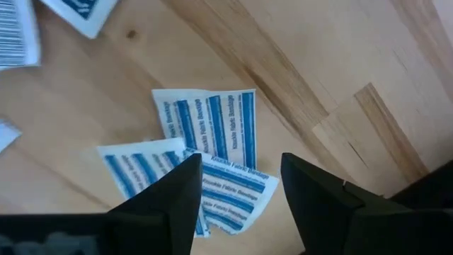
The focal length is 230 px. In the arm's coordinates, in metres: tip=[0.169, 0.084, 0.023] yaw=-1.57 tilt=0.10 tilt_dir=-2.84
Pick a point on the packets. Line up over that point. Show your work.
Packets: at (211, 134)
Where the gripper would land: (241, 133)
Error right in the picture ~ -0.018 m
Error up in the picture ~ 0.000 m
Picture right, in the arm's axes = (cos(yaw), sin(yaw)) = (cos(-1.57), sin(-1.57)) = (0.001, -1.000)
Picture up, in the arm's axes = (-sin(yaw), cos(yaw)) = (1.000, 0.001)
Move = error right * picture right + error up * picture up = -0.018 * (0.001, -1.000) + 0.000 * (1.000, 0.001) = (0.000, 0.018) m
Goal = tip + move = (0.169, 0.084) + (0.000, 0.018) = (0.169, 0.102) m
Distance to move = sqrt(0.000**2 + 0.018**2) = 0.018 m
Lined up before the move (within 0.02 m)? 0.018 < 0.02, so yes
